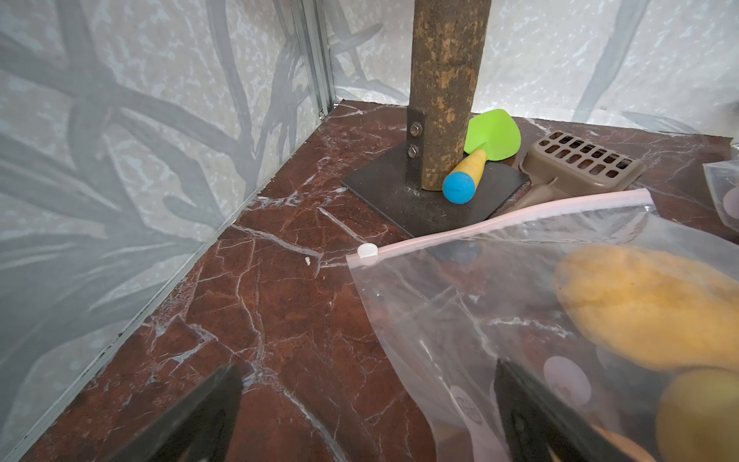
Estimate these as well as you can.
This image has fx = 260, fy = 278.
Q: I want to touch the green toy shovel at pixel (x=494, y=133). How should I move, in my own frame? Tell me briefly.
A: Approximately 15.4 cm right, 4.4 cm up and 26.8 cm forward.
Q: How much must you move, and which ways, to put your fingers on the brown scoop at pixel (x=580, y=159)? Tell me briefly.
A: 20.5 cm right, 3.2 cm up and 18.8 cm forward.
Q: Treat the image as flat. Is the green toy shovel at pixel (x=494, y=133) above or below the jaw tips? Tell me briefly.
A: The green toy shovel at pixel (x=494, y=133) appears above the jaw tips in the image.
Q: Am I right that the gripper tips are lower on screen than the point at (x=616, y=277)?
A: Yes.
